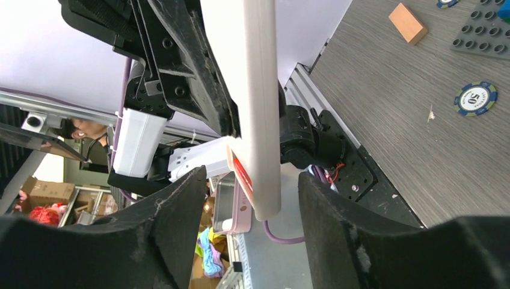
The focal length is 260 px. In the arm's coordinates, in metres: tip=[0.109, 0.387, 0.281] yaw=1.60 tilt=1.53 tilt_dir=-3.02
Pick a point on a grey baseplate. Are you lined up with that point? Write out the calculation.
Grey baseplate: pixel (482, 39)
Where the gripper would land, going straight down: (503, 231)
Error right in the picture ≈ 0.075 m (measured parallel to the ground, though from here the point appears left of the landing spot)
Error up in the picture ≈ 0.191 m
Picture right, in the arm's axes = (cos(yaw), sin(yaw)) = (cos(1.60), sin(1.60)) = (-0.029, 1.000)
Picture up, in the arm's axes = (-sin(yaw), cos(yaw)) = (-1.000, -0.029)
Move = error right × picture right + error up × picture up = 0.075 × (-0.029, 1.000) + 0.191 × (-1.000, -0.029) = (-0.193, 0.069) m
Target = tip + move = (0.109, 0.387) + (-0.193, 0.069) = (-0.084, 0.456) m
Length of the move = √((-0.193)² + 0.069²) = 0.205 m
Lined up (within 0.02 m)? 0.205 ≥ 0.02, so no
